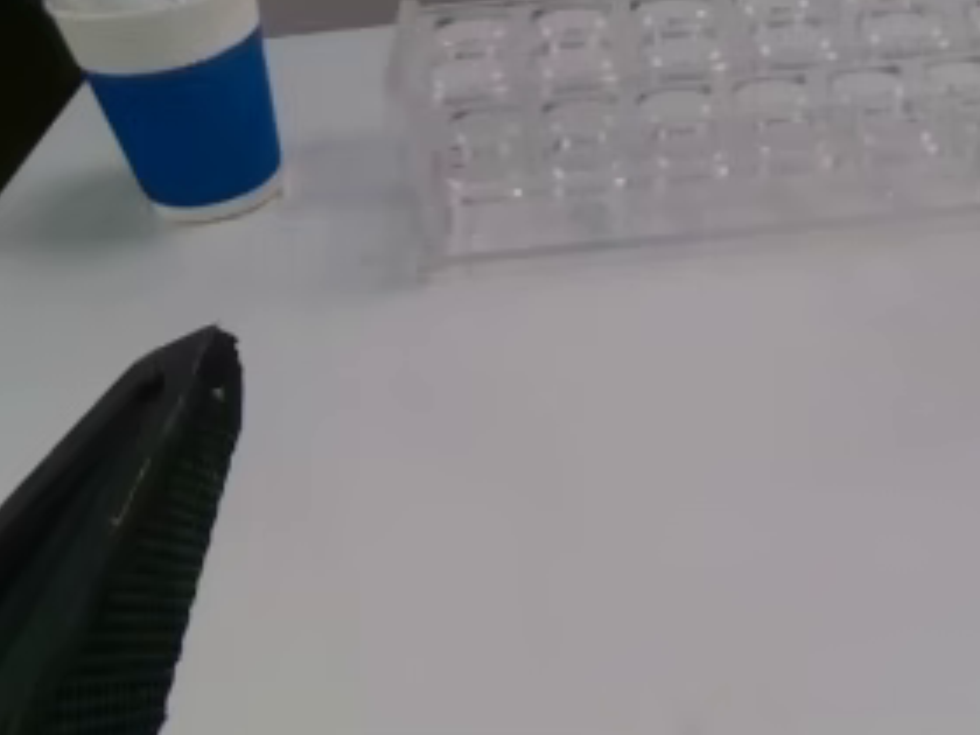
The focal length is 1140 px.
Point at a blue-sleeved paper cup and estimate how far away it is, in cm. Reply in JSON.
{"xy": [169, 61], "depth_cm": 41.5}
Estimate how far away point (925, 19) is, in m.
0.386
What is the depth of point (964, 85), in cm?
38.9
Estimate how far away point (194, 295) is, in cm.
42.4
